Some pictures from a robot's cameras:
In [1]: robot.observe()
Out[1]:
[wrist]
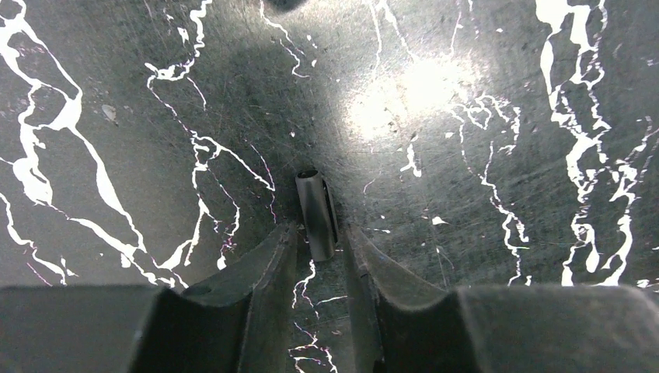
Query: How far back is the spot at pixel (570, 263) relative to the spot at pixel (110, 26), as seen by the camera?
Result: 7 cm
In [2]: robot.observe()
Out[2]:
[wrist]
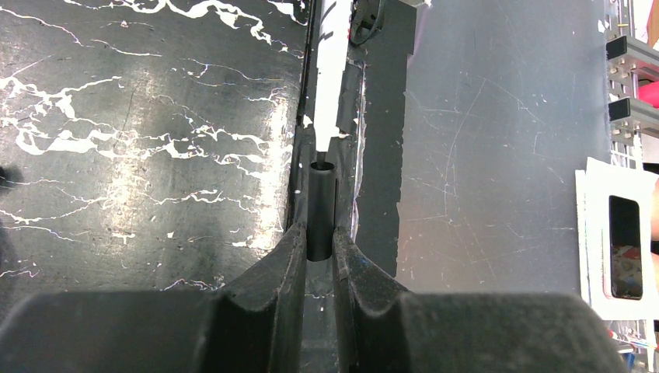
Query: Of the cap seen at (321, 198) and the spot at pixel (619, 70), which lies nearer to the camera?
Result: the cap seen at (321, 198)
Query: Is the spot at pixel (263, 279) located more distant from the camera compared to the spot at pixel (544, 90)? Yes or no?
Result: no
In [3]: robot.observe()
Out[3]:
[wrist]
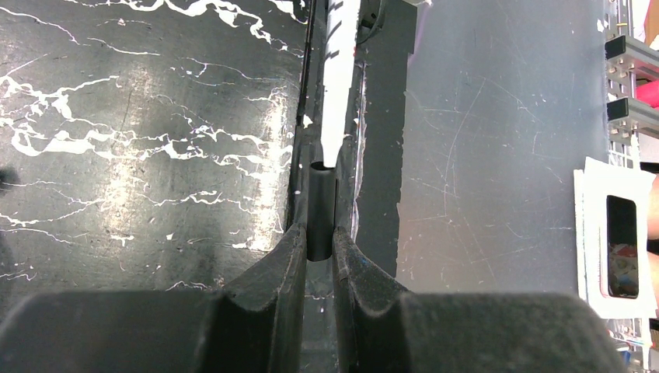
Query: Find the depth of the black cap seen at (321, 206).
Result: 13 cm
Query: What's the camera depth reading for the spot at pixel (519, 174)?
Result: 44 cm
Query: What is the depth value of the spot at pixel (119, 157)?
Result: 27 cm
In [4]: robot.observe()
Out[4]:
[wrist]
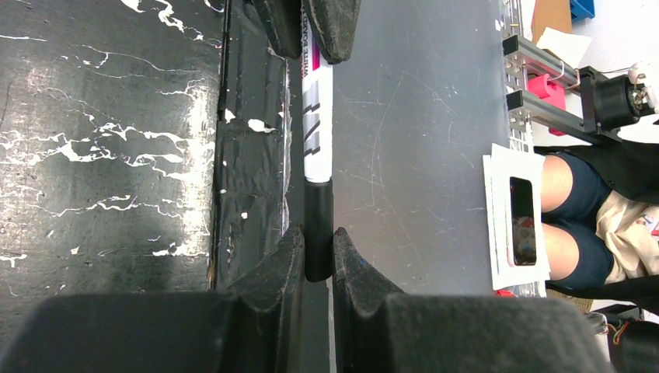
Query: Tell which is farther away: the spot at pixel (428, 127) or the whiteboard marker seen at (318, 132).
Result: the spot at pixel (428, 127)
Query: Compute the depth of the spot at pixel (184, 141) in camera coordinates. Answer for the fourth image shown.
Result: 29 cm
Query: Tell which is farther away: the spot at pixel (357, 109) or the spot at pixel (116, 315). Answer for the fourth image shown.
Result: the spot at pixel (357, 109)
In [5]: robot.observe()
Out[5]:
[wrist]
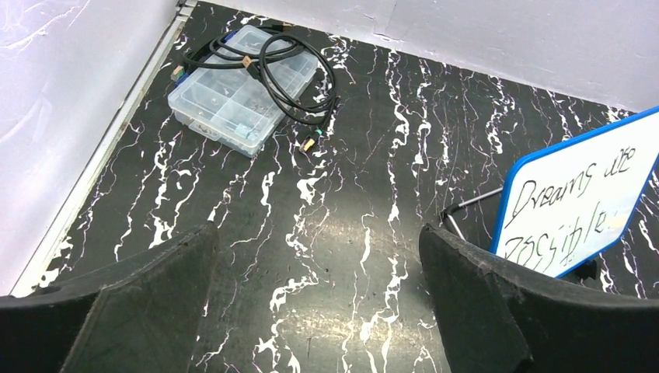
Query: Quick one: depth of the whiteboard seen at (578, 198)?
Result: 37 cm
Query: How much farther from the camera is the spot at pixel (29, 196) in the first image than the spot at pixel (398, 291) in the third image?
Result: 6 cm
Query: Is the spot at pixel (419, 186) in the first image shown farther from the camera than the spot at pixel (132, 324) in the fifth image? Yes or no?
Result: yes
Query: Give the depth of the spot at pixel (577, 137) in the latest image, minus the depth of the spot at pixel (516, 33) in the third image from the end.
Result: -16 cm
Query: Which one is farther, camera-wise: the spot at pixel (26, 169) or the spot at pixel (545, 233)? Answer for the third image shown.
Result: the spot at pixel (545, 233)
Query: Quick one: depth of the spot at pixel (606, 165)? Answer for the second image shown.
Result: 51 cm
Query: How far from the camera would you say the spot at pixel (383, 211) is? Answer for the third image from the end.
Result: 36 cm
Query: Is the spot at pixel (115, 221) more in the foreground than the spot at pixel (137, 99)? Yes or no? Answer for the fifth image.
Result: yes
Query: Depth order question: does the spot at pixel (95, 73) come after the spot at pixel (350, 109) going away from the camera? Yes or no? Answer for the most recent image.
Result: no
